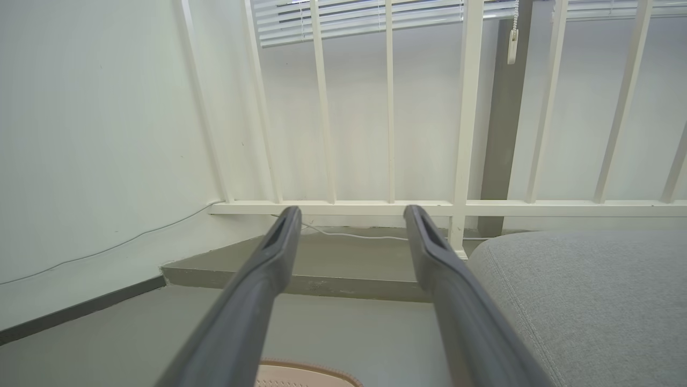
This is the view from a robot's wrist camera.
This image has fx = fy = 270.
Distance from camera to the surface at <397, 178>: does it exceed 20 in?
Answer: yes
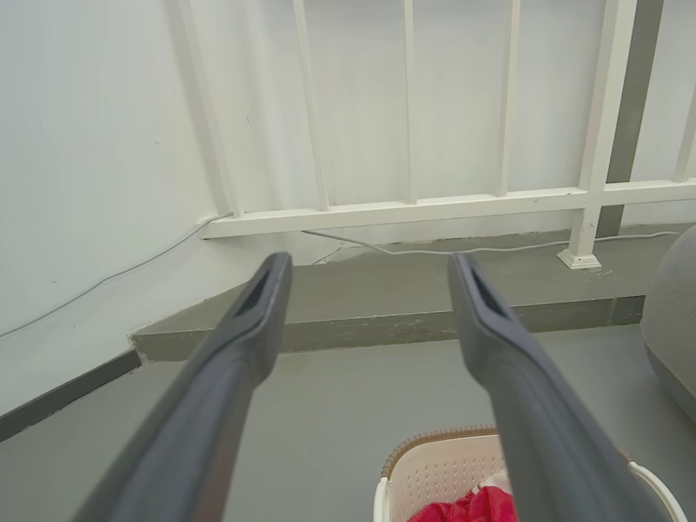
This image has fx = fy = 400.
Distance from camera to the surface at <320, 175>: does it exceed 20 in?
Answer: yes
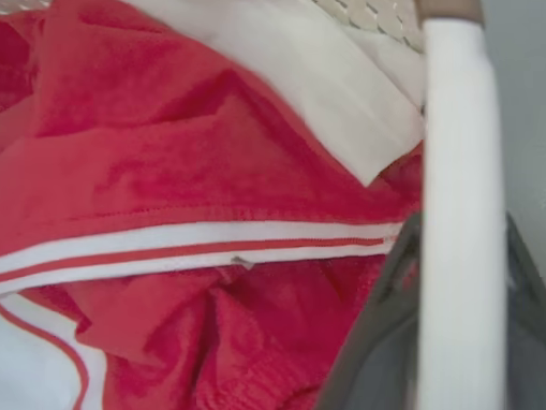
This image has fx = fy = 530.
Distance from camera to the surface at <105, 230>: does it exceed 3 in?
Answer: yes
